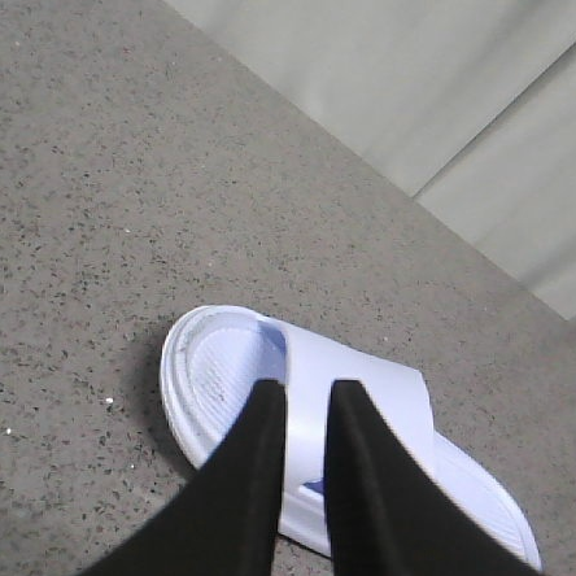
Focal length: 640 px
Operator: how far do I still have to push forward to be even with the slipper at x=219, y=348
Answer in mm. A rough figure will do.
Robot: 157 mm in the pointing direction.
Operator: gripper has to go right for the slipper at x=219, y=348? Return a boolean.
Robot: false
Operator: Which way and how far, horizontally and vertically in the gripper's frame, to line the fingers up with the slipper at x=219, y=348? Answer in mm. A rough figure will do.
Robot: Go 39 mm to the left and 73 mm down.
